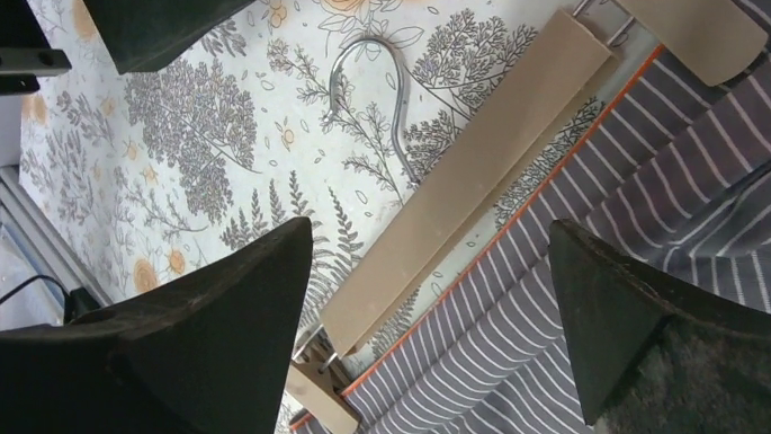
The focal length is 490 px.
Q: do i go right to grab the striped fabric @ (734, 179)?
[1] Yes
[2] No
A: 1
